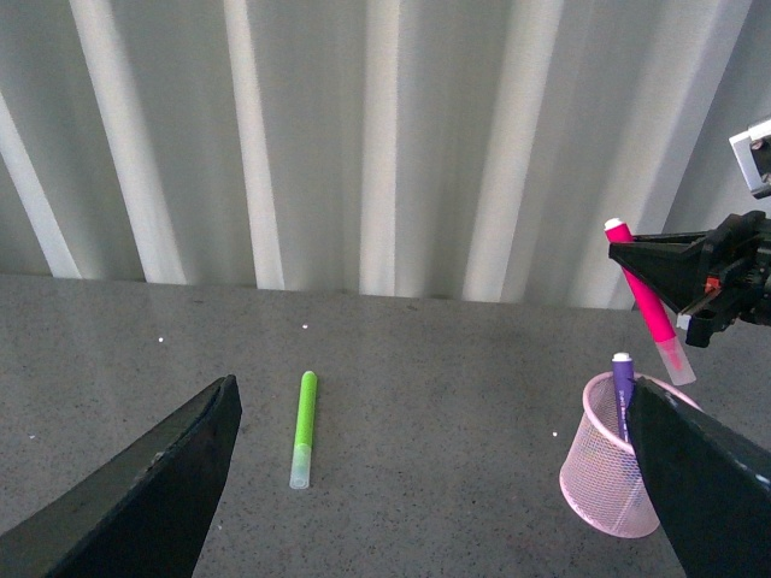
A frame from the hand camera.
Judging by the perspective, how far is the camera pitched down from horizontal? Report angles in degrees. 30
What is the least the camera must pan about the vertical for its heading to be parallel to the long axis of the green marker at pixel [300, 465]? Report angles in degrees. 5
